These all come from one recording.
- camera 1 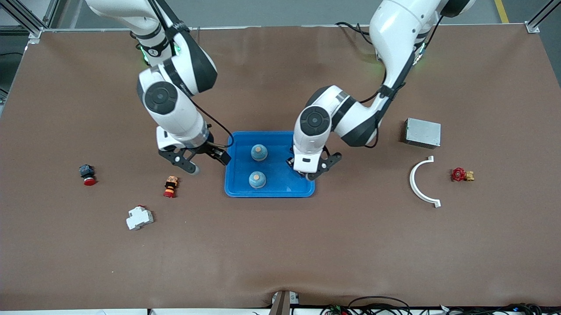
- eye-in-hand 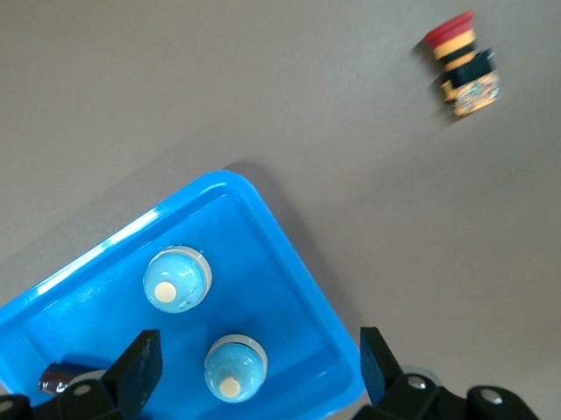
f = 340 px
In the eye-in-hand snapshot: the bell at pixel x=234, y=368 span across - 6 centimetres
